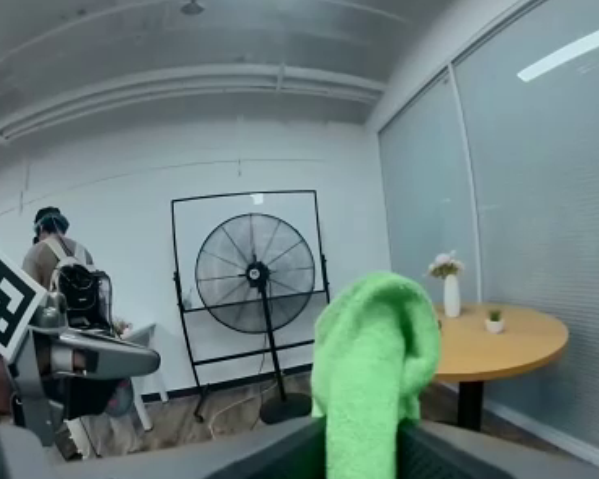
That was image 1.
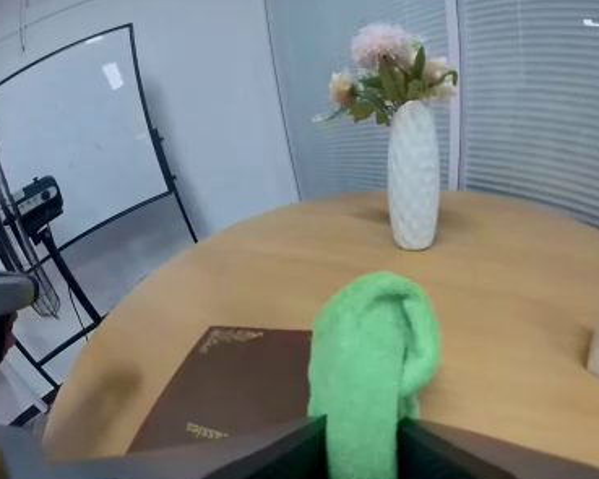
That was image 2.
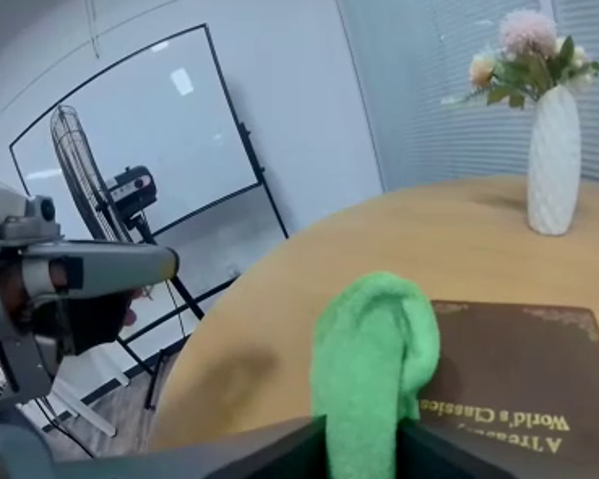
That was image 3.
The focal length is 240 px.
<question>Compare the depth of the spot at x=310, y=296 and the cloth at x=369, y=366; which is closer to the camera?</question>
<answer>the cloth at x=369, y=366</answer>
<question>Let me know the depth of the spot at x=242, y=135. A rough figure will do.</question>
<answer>~4 feet</answer>
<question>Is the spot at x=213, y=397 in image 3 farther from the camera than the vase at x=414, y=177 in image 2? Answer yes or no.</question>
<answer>no</answer>
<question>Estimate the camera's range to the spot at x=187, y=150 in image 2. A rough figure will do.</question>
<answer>~5 feet</answer>
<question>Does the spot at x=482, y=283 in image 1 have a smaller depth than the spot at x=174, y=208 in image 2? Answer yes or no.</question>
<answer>yes</answer>
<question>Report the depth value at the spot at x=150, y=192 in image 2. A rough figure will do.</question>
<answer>~4 feet</answer>
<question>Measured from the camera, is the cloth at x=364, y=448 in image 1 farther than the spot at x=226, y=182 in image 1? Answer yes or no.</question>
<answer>no</answer>
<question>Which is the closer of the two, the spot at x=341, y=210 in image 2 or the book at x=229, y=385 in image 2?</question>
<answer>the book at x=229, y=385 in image 2</answer>
